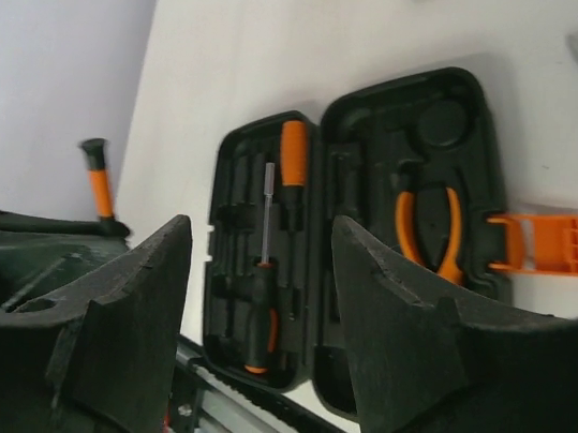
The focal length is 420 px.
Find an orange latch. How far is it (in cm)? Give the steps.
Pixel: (557, 234)
Opposite edges: (535, 274), (536, 216)
Span in pixels = √((536 − 535)² + (274 − 216)²) = 58 px
Physical span ≈ 3.6 cm
Depth = focal length × physical span ÷ span in pixels = 420 × 3.6 ÷ 58 = 26.1 cm
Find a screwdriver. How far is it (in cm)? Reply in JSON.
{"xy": [261, 320], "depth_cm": 38.8}
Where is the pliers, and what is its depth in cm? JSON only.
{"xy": [402, 224], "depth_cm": 30.5}
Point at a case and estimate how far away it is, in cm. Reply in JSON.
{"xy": [414, 133], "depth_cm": 33.1}
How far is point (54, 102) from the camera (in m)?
0.726
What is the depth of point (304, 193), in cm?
38.4
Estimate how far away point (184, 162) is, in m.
0.597
